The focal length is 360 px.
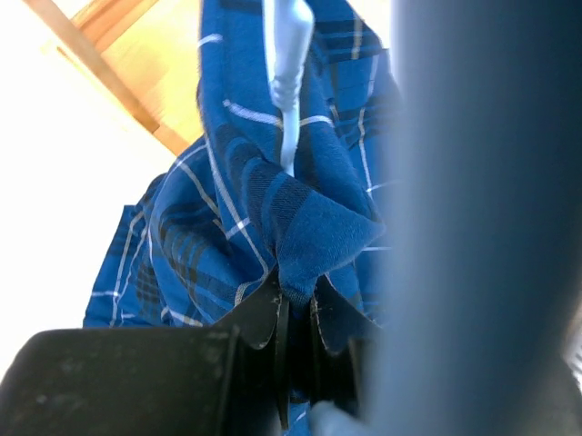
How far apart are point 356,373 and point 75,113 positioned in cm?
49.7

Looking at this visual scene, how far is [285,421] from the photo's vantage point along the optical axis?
78 mm

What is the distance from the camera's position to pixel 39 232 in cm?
39.8

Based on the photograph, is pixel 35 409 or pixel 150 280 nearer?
pixel 35 409

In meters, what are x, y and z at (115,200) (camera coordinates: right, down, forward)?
(-0.206, -0.021, 0.403)

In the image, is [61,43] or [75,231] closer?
[61,43]

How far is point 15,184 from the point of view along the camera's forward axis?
409 mm

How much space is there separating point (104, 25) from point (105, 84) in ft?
0.526

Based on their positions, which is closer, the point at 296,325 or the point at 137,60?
the point at 296,325

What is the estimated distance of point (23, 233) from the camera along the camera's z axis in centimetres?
39.8

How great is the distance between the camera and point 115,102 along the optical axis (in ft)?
1.170

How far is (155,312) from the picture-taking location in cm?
36.8

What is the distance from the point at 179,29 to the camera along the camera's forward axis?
0.436 m

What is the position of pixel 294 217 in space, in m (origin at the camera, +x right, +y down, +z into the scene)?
(-0.001, 0.000, 0.114)

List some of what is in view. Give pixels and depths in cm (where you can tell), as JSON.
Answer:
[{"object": "shirt", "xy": [318, 232], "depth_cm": 10.9}, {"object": "light-blue hanger", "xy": [288, 64]}]

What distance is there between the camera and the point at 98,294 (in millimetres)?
374

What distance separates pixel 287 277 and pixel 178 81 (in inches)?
15.45

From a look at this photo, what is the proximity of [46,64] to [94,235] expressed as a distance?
0.231 meters
